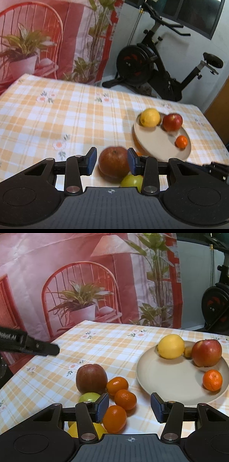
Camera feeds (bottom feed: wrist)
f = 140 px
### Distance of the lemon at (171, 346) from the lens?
29.1 cm

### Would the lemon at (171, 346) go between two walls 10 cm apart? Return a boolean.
true

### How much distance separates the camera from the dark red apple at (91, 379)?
23.8 cm

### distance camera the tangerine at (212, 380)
21.4 cm

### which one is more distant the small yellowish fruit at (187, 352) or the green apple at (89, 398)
the small yellowish fruit

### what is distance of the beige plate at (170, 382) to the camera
26.6 cm

